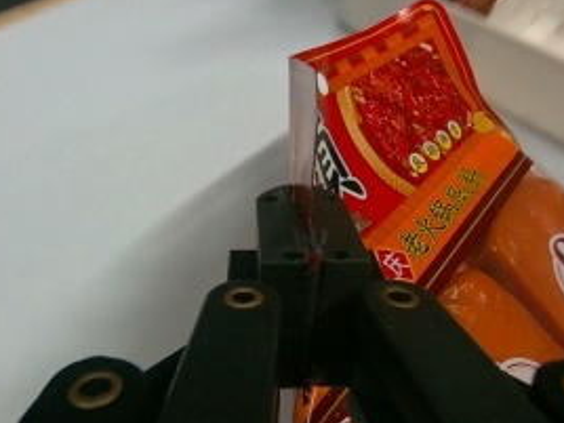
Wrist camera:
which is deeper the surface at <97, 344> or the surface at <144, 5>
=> surface at <144, 5>
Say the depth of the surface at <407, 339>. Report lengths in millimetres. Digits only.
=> 65
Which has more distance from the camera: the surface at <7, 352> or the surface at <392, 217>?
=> surface at <7, 352>
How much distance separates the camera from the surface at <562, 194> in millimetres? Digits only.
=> 182
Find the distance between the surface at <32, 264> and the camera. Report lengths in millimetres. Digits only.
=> 202
